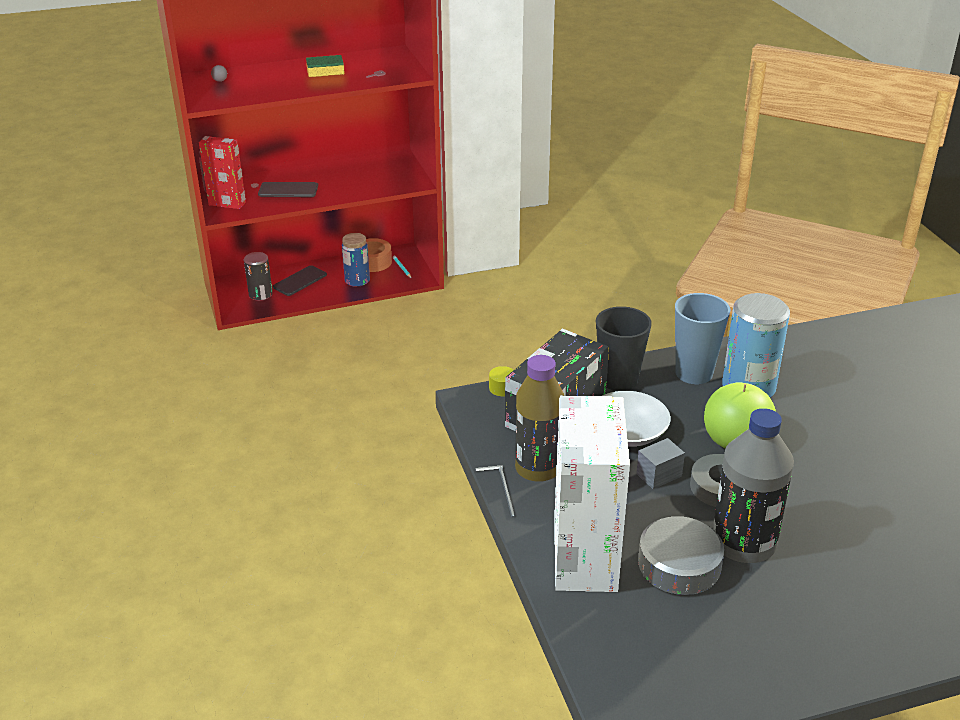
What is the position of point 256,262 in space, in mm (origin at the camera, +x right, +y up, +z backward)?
(-605, 264, -3145)

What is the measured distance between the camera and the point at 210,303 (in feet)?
10.550

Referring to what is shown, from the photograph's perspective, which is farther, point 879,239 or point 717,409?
point 879,239

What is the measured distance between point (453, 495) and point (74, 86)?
2766 millimetres

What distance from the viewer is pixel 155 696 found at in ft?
7.053

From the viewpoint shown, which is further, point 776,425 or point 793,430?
point 793,430

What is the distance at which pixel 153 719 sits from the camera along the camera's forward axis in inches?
83.02

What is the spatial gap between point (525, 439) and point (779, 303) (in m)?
0.358

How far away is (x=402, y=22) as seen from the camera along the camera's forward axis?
307.4 centimetres

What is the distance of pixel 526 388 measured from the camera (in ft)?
4.115

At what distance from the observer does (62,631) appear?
227.7cm

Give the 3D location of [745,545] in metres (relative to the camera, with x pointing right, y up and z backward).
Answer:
(0.273, -0.191, -1.193)

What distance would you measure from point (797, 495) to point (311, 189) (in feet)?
6.723

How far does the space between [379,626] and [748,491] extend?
4.214ft

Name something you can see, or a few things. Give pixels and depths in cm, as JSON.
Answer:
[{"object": "hex key", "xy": [504, 484], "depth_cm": 130.1}, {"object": "box", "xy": [590, 493], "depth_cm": 109.7}]

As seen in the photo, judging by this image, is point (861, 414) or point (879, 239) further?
point (879, 239)

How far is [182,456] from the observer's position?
2.701 m

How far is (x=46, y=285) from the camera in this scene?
3309mm
